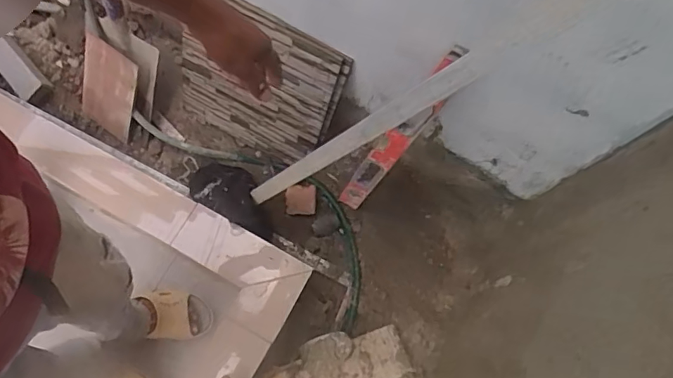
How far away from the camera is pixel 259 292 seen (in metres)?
1.14

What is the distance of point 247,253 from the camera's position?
114.9cm

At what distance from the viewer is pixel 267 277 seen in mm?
1138

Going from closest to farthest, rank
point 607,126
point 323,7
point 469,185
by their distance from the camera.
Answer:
point 607,126
point 323,7
point 469,185

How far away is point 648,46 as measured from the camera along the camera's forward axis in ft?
2.35

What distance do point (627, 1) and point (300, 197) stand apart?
83.1 cm

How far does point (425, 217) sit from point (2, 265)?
108.0 cm

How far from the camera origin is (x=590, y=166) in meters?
0.98

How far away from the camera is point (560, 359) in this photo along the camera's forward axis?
2.348ft

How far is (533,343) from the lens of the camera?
823 millimetres

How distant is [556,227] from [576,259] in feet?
0.48

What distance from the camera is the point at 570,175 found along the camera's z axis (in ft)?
3.42

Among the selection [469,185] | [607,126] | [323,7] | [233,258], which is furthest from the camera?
[469,185]

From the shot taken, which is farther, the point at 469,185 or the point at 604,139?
the point at 469,185

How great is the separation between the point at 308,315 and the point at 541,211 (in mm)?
591

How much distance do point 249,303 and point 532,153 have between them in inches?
26.56

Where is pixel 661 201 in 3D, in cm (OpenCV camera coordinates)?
(41.0, 1.6, 67.7)

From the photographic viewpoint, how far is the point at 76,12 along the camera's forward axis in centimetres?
140.7

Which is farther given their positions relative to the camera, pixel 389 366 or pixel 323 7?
pixel 389 366

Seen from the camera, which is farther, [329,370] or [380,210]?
[380,210]

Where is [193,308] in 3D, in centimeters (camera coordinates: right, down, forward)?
(-32.9, 27.3, 113.8)

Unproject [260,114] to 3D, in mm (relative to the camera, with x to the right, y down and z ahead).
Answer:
(-188, -182, 1234)

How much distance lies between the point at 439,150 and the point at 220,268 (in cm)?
57.6
